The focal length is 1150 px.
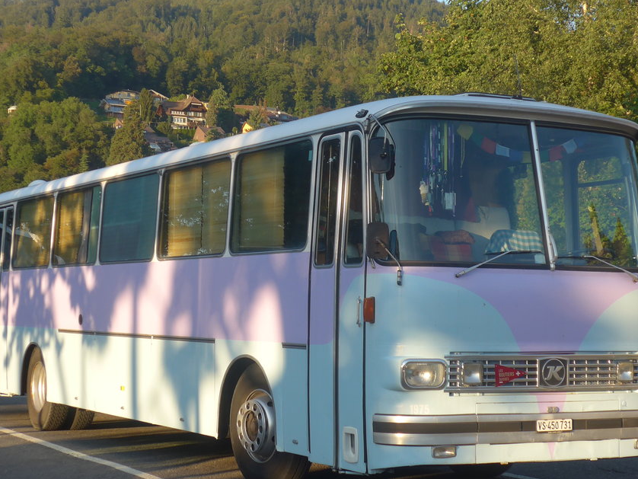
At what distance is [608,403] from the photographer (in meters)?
8.52

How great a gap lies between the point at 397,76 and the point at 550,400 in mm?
47496

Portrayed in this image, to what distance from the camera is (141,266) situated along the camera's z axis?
12189 mm

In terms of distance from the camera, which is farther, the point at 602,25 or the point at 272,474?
the point at 602,25

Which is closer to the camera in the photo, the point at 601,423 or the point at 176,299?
the point at 601,423

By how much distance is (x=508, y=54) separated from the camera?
39.4 m

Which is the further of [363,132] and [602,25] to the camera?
[602,25]

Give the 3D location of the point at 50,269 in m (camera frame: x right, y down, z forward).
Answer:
(-3.45, 0.39, 14.83)

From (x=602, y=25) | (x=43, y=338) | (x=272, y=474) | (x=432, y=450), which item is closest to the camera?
(x=432, y=450)

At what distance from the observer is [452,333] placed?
319 inches

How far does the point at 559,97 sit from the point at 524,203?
30.4 meters

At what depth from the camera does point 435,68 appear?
170ft

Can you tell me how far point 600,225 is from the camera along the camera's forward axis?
29.4 feet

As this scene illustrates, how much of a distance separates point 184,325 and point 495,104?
4.03 metres

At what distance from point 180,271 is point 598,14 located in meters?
29.1

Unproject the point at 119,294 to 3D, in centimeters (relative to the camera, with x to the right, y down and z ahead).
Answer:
(-220, 60, 1268)

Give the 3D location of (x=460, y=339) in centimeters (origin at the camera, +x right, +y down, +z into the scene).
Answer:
(100, 70, 812)

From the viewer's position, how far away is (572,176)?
8920mm

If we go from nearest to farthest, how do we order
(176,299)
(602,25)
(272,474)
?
1. (272,474)
2. (176,299)
3. (602,25)

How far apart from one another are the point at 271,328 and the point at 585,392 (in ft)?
8.64

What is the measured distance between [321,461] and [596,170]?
3.15 m

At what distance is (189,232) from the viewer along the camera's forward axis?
443 inches

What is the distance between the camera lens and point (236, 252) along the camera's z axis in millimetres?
10327
